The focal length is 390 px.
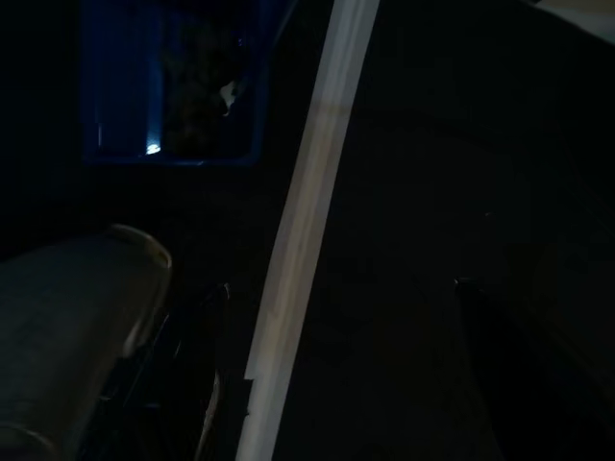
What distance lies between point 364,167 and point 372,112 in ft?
0.298

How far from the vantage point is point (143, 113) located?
0.531 metres

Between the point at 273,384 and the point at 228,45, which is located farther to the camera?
the point at 273,384

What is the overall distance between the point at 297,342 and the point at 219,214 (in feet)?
0.784

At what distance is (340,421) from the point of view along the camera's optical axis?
25.62 inches

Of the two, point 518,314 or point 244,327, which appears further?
point 244,327

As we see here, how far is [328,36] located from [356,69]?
0.219 ft

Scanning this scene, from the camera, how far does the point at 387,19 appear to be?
624 mm

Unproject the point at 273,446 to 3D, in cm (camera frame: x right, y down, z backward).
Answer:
(-5.4, 36.8, -64.1)

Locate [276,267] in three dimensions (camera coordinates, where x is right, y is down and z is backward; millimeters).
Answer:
(-46, 65, -603)

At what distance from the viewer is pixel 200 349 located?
0.085 metres

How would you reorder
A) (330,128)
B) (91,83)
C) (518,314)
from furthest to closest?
(330,128)
(91,83)
(518,314)

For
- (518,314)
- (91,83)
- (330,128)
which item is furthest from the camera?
(330,128)

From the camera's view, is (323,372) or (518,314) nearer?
(518,314)

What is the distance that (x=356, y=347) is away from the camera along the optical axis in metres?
0.648

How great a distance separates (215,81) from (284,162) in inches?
6.16

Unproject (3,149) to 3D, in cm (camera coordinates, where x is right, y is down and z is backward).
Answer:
(-40.2, -10.2, -51.2)

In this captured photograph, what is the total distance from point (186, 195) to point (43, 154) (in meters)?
0.195

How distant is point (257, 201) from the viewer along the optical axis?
598 millimetres

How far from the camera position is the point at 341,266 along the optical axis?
2.077 ft

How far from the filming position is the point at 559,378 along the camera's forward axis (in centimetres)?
6.8

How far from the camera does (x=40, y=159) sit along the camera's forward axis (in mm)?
524

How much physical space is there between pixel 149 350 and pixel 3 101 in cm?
60.1
